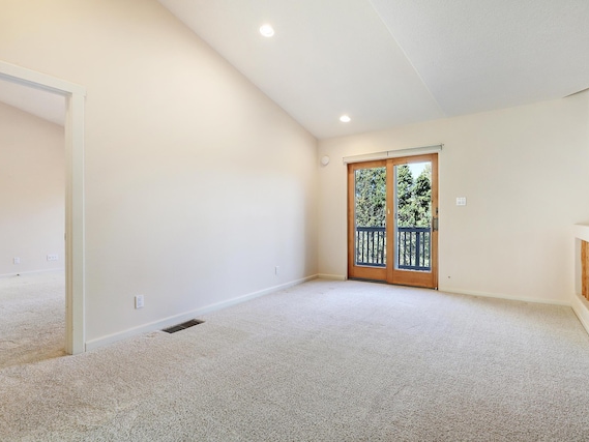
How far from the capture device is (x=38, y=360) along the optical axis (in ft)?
7.69

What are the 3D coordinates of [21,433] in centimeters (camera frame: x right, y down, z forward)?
(-132, 102, 153)

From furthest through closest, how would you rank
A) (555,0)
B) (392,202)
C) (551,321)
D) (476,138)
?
(392,202) → (476,138) → (551,321) → (555,0)

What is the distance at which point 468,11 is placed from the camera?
8.06 ft

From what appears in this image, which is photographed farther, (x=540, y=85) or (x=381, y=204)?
(x=381, y=204)

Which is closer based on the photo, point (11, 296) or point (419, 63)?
point (419, 63)

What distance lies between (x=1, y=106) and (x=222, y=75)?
467 cm

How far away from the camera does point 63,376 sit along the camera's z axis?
2105mm

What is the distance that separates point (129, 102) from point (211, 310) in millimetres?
2280

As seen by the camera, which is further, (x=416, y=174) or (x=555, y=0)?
(x=416, y=174)

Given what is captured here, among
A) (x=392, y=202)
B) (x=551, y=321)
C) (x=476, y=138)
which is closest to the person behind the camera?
(x=551, y=321)

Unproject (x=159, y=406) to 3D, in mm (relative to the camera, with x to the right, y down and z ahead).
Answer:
(-743, 1027, 1735)

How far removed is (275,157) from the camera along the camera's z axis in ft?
15.1

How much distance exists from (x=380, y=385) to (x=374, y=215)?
3.49m

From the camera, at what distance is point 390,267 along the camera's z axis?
493 centimetres

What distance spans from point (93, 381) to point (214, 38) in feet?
11.2

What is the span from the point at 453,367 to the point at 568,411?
2.05 ft

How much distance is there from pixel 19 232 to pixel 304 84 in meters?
5.96

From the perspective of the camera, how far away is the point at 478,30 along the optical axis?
2.64 meters

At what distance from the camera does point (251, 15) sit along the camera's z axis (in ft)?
9.96

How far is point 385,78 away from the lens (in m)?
3.65

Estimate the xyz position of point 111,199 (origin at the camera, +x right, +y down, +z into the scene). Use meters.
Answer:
(-1.57, -0.19, 2.71)

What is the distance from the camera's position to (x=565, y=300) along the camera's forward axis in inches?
142
